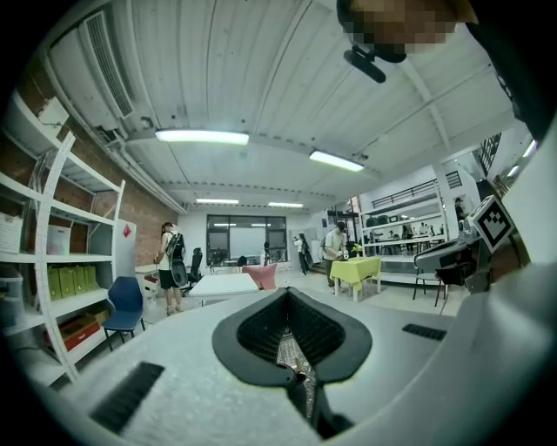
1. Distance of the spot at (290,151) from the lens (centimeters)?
200 cm
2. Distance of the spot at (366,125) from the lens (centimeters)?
158 cm
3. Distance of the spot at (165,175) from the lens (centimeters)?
242 cm
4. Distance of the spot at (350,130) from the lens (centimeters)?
173 cm
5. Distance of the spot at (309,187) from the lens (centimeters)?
387 cm
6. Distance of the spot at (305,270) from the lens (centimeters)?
463 cm
